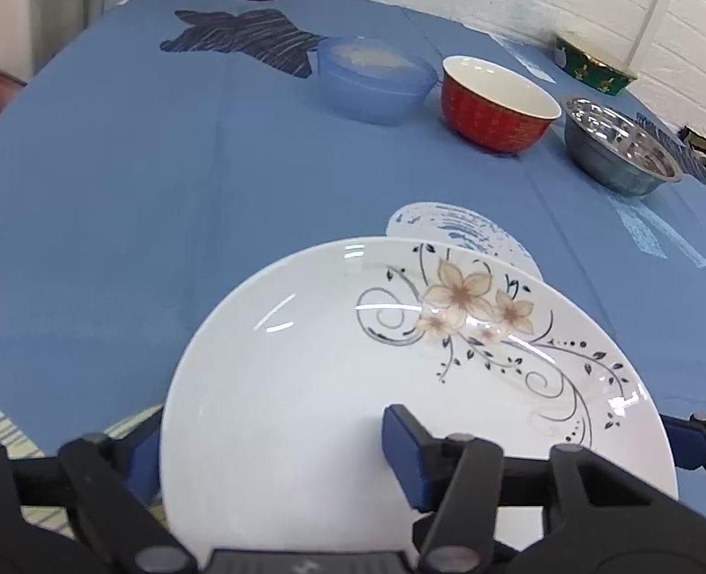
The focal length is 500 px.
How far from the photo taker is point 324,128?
14.25 inches

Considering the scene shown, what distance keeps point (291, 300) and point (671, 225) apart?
1.425 ft

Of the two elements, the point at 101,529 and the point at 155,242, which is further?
the point at 155,242

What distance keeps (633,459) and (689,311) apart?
9.47 inches

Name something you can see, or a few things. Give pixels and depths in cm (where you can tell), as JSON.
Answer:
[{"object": "red bowl", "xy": [499, 108], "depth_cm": 35.1}, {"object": "blue bowl", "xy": [372, 78]}, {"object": "steel bowl", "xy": [619, 151]}, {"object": "green bowl", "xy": [595, 65], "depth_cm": 67.2}]

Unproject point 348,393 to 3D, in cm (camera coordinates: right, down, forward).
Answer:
(-0.1, 3.7, 17.2)

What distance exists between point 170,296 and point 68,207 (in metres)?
0.092

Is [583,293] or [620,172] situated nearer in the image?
[583,293]

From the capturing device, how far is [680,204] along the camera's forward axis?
0.471m

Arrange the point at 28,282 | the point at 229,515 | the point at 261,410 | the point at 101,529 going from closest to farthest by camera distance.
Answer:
the point at 101,529
the point at 229,515
the point at 261,410
the point at 28,282

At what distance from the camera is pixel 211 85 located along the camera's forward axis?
1.229ft

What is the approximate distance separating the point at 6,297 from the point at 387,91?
28.9 centimetres

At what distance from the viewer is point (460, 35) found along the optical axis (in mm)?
691

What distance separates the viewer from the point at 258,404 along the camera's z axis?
0.149 m

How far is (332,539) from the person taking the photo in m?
0.137

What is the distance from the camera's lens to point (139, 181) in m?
0.271

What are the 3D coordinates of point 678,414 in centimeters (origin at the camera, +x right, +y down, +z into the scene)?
(20.2, 7.6, 25.2)

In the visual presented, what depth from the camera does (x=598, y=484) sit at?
0.085 metres
